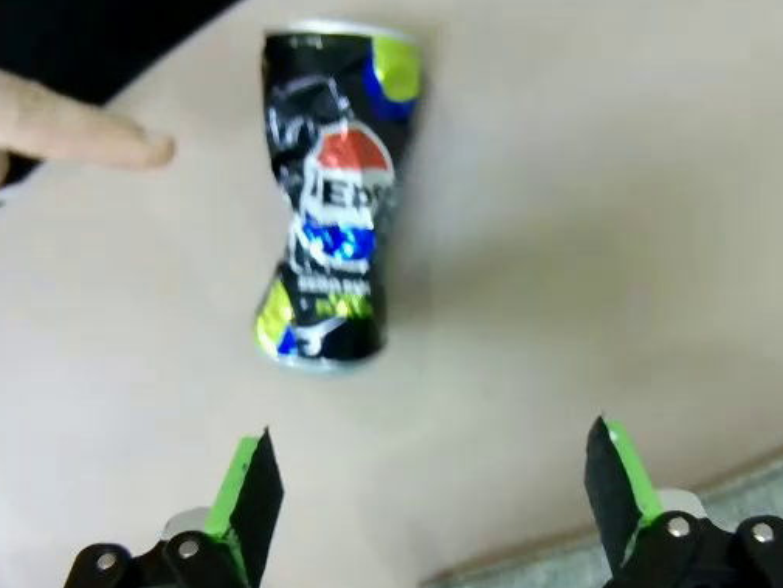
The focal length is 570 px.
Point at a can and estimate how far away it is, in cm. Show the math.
Position in the image: (334, 197)
Edges: (337, 367), (343, 25)
Size in the image = √((343 - 337)² + (367 - 25)²) = 342 px
Actual size ≈ 10.5 cm
Depth = focal length × actual size / size in the image = 570 × 10.5 / 342 = 17.5 cm
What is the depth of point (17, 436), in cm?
31.8
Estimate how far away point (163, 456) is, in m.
0.282
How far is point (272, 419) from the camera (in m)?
0.256
